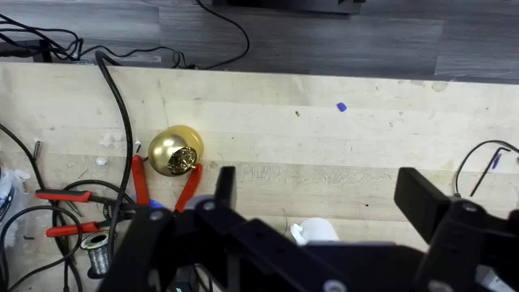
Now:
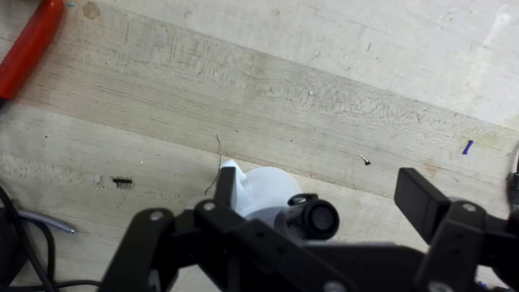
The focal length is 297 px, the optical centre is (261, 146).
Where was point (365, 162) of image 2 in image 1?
[366, 205]
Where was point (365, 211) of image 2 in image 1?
[373, 230]
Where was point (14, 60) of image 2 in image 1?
[186, 196]
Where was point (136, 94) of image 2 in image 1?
[239, 196]
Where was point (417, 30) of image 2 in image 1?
[375, 135]
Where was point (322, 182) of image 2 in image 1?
[344, 219]
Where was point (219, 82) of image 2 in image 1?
[278, 182]
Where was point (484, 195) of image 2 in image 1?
hidden
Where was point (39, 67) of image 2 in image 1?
[193, 194]
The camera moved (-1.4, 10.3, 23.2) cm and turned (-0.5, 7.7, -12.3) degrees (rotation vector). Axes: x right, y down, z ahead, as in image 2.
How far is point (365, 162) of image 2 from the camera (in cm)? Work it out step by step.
In image 1: (366, 205)
Lens distortion: small
With the camera's turn undone = (366, 205) rotated by (0.5, -7.7, 12.3) degrees = (309, 216)
Shift in x = 309 - 365 = -56 px
Pixels from centre = 309 - 261 = 48 px
Depth = (focal length · move right - pixels from centre · move ahead) / shift = (297 · (-1.4) - 48 · 23.2) / (-56) = (-415.8 - 1113.6) / (-56) = -1529.4 / (-56) = 27.3 cm
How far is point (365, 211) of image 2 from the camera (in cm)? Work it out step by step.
In image 1: (373, 230)
Lens distortion: small
With the camera's turn undone = (373, 230) rotated by (0.5, -7.7, 12.3) degrees = (310, 241)
Shift in x = 310 - 365 = -55 px
Pixels from centre = 310 - 261 = 49 px
Depth = (focal length · move right - pixels from centre · move ahead) / shift = (297 · (-1.4) - 49 · 23.2) / (-55) = (-415.8 - 1136.8) / (-55) = -1552.6 / (-55) = 28.2 cm
